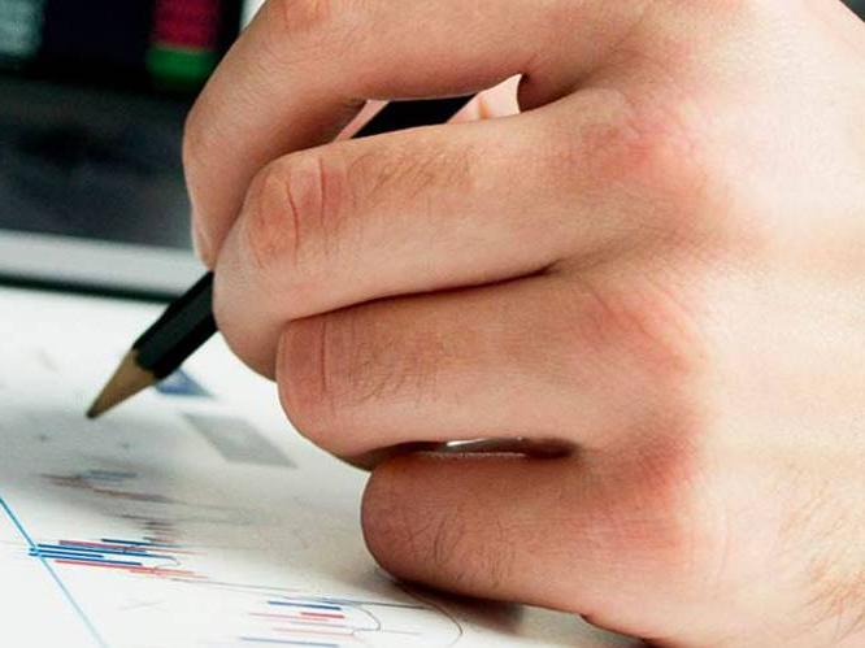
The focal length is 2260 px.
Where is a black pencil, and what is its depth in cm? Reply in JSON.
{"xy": [199, 298], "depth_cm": 38.5}
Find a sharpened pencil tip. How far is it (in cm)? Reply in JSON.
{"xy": [121, 386], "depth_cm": 39.8}
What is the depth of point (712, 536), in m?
0.315
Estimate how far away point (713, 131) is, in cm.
32.1
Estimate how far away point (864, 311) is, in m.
0.328
